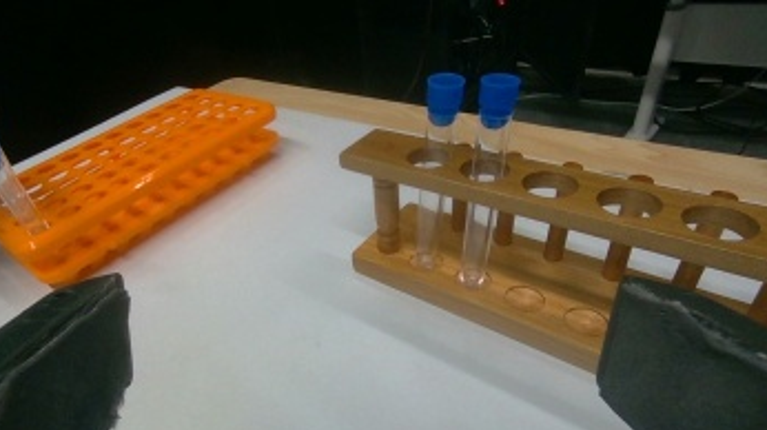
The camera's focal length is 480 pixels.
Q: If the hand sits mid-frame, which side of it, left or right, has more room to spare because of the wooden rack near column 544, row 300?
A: left
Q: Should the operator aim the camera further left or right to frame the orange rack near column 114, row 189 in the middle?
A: left
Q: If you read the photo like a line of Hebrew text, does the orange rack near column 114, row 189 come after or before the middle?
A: after
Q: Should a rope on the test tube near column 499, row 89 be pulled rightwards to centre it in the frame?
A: no
